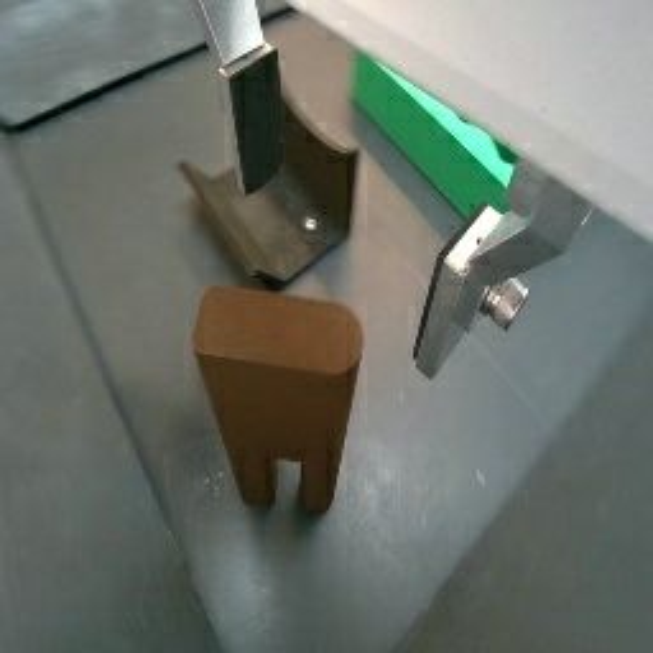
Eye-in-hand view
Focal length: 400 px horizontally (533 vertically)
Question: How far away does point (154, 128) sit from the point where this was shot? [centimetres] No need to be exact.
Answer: 43 centimetres

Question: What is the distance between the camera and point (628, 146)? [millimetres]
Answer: 61 millimetres

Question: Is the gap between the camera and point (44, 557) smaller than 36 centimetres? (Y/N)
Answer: Y

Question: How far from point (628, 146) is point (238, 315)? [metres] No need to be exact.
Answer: 0.12 metres

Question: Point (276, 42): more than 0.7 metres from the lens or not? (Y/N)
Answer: N

